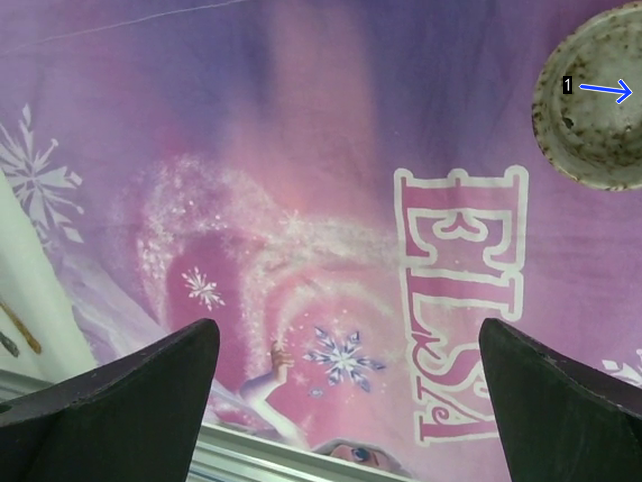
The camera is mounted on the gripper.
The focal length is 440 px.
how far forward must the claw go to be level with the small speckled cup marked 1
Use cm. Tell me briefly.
Around 10.7 cm to go.
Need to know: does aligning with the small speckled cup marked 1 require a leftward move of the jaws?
Nope.
